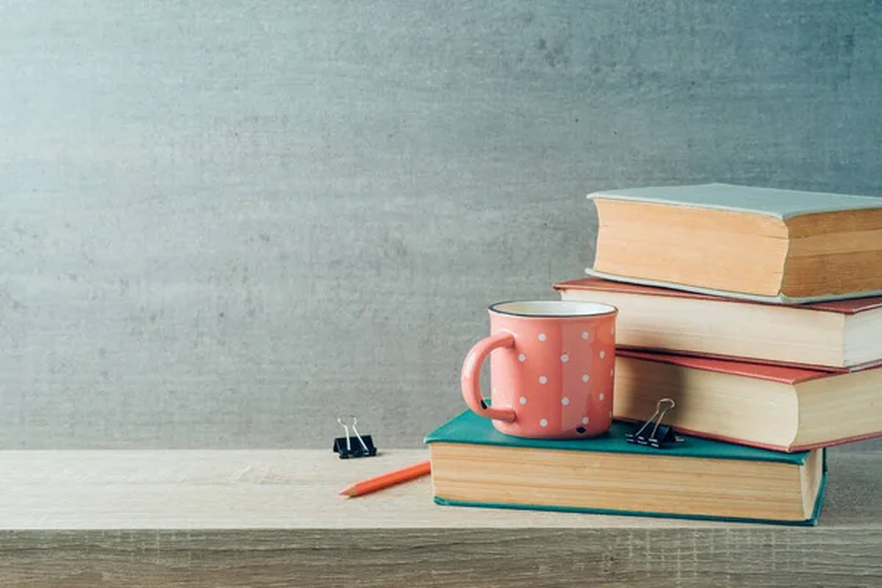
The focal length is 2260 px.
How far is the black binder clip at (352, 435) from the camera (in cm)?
160.0
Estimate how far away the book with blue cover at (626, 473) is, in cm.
142.3
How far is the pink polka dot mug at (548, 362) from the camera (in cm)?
144.1
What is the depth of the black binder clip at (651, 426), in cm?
142.7
